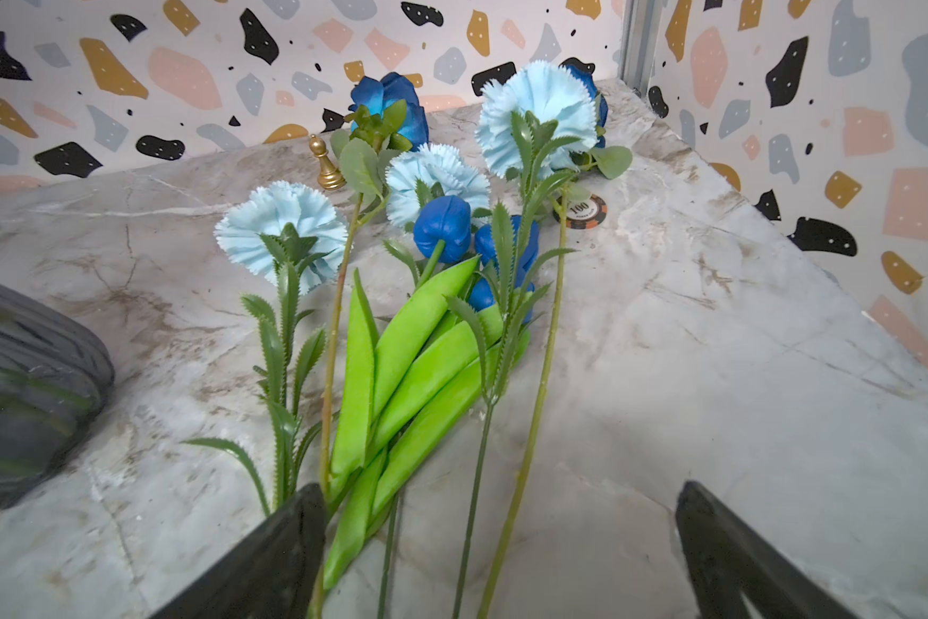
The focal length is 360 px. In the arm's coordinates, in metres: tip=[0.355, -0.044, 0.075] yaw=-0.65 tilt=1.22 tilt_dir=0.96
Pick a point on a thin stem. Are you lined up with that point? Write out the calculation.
Thin stem: at (515, 507)
Where the gripper would land if lowered straight down: (518, 553)
Offset right in the picture: about -0.001 m
Offset up in the picture: about 0.014 m
Picture right, in the arm's axes = (cos(yaw), sin(yaw)) = (cos(-0.65), sin(-0.65)) = (0.796, -0.605)
Picture up, in the arm's axes = (-sin(yaw), cos(yaw)) = (0.605, 0.796)
Move = offset right * picture right + offset up * picture up = -0.001 * (0.796, -0.605) + 0.014 * (0.605, 0.796) = (0.008, 0.012) m
Target = tip + move = (0.355, -0.044) + (0.008, 0.012) = (0.363, -0.032) m
Distance to move = sqrt(0.008^2 + 0.012^2) = 0.014 m
Lined up (within 0.02 m)? 0.014 < 0.02, so yes
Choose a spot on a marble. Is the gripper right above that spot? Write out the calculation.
Marble: at (728, 376)
Where the gripper would land if lowered straight down: (518, 553)
Offset right in the picture: about 0.106 m
Offset up in the picture: about 0.068 m
Picture right, in the arm's axes = (cos(yaw), sin(yaw)) = (cos(-0.65), sin(-0.65)) = (0.796, -0.605)
Picture up, in the arm's axes = (-sin(yaw), cos(yaw)) = (0.605, 0.796)
Move = offset right * picture right + offset up * picture up = 0.106 * (0.796, -0.605) + 0.068 * (0.605, 0.796) = (0.126, -0.010) m
Target = tip + move = (0.355, -0.044) + (0.126, -0.010) = (0.481, -0.054) m
Distance to move = sqrt(0.126^2 + (-0.010)^2) = 0.126 m
Lined up (within 0.02 m)? 0.126 >= 0.02, so no
